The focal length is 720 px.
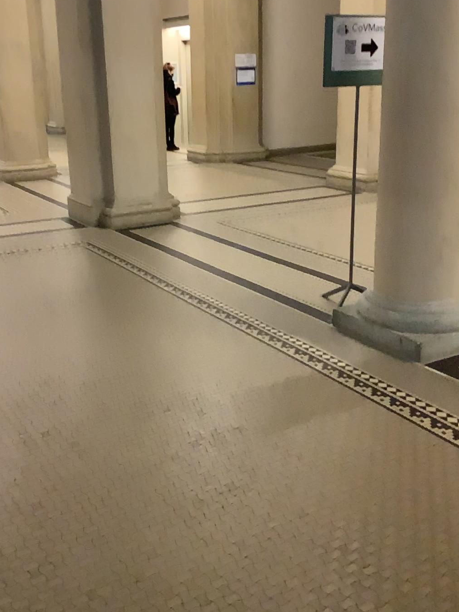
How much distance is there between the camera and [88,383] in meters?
3.67

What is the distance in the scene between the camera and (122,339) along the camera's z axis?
4193mm

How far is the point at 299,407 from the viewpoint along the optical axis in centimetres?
341

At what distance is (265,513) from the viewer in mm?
2621

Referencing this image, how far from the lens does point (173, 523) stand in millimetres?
2567

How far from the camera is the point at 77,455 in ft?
9.87

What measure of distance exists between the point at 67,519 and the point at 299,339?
1951mm

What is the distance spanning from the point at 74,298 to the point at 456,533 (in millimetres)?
3067

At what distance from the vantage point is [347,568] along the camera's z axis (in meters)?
2.34

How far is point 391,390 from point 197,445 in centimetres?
104

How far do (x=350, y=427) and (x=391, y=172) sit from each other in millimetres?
1556

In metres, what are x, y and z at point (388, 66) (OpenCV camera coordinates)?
(0.85, -1.28, 3.82)

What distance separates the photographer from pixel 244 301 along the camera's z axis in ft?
15.6

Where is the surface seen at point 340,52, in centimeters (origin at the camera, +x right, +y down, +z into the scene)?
(66, -151, 425)

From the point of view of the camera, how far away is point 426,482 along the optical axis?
9.13 ft

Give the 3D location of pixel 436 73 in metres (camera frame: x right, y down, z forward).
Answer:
(1.05, -1.18, 3.64)
